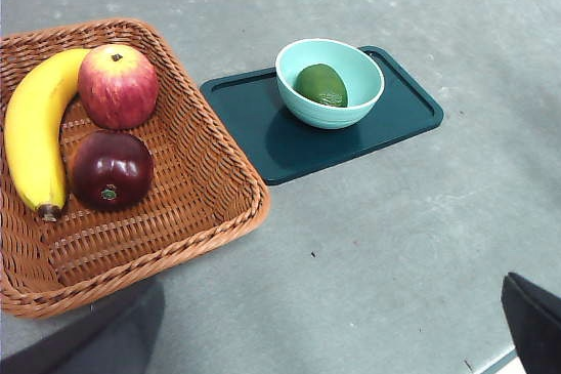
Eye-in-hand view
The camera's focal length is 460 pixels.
Looking at the image, does the basket located at (209, 187) sit to the right of the end effector? Return a boolean.
false

how far forward along the tool axis is the basket located at (209, 187) relative to the finger tips
A rough figure will do.
I'd say 29 cm.

Is the banana located at (37, 135) found on the right side of the jaws from the camera's view? Return a boolean.
false

The banana located at (37, 135) — how far ahead of the fingertips along the approach axis? A rough figure will do.
27 cm along the approach axis.

